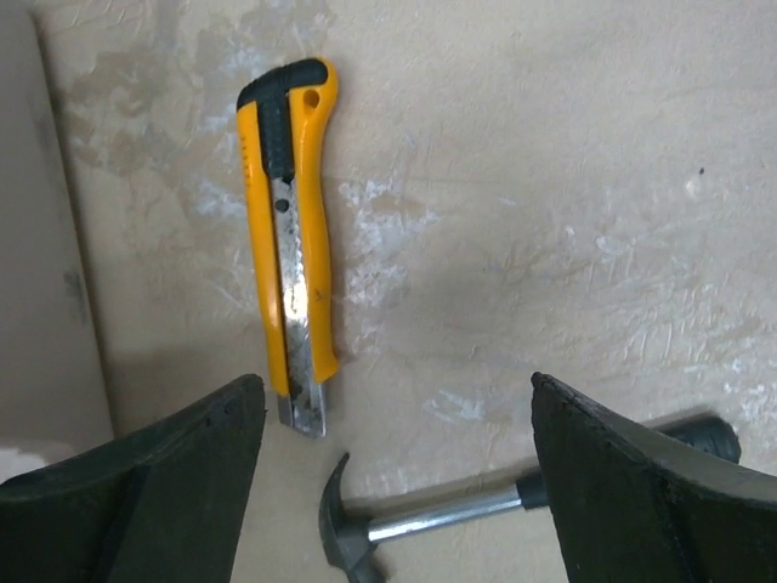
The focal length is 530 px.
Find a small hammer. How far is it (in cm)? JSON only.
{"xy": [425, 516], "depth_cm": 21.4}
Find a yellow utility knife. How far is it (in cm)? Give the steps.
Position in the image: (291, 231)
Edge pixels: (287, 64), (287, 425)
Size in the image = 425 - 64 = 361 px
True size ≈ 13.9 cm
Distance = focal length × true size / size in the image = 530 × 13.9 / 361 = 20.4 cm
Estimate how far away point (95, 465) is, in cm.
8.2
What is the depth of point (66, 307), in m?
0.21
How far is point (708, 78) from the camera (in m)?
0.18
